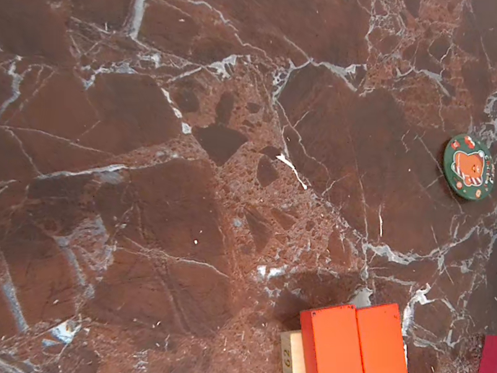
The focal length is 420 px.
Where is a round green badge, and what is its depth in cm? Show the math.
Pixel: (469, 167)
Edge pixels: (461, 135), (474, 200)
Apparent size = sqrt((474 - 461)^2 + (200 - 135)^2) = 66 px
Actual size: about 4.8 cm
Distance from the camera = focal length * actual size / apparent size = 420 * 4.8 / 66 = 30.5 cm
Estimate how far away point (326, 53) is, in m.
0.289
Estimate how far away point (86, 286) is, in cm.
21.2
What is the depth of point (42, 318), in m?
0.203
